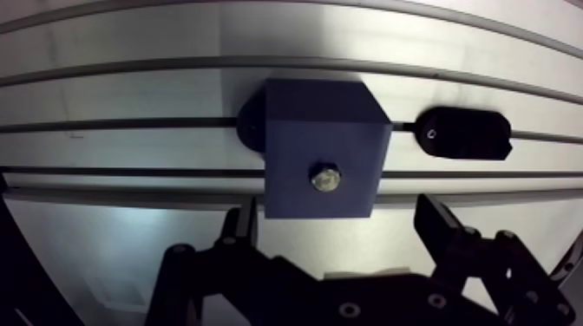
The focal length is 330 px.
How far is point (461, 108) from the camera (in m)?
0.26
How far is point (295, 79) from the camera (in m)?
0.24
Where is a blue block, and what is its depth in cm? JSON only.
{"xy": [329, 127], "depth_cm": 18.8}
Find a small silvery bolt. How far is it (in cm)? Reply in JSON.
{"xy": [324, 176], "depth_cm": 20.2}
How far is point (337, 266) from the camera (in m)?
0.35
